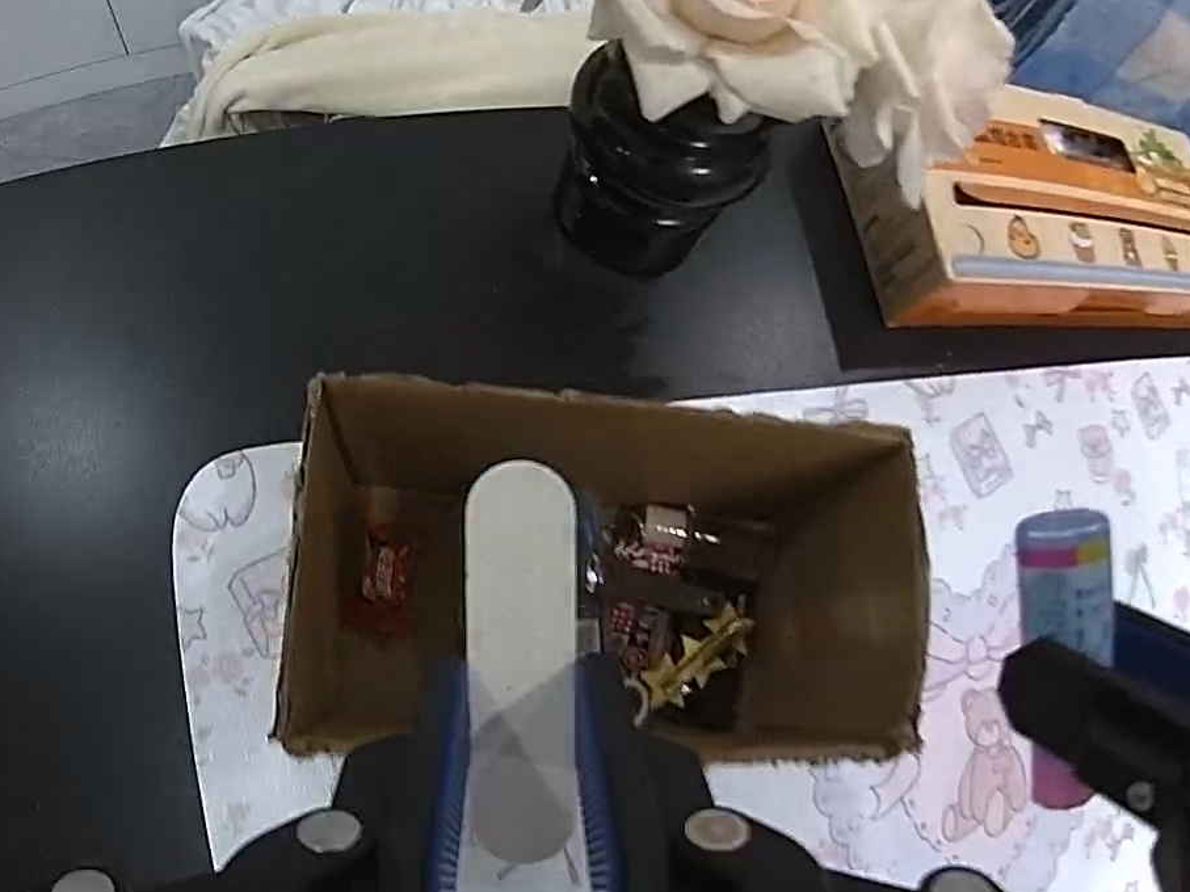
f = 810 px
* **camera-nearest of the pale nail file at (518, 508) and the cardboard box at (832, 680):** the pale nail file
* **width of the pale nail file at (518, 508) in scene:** 1.6 cm
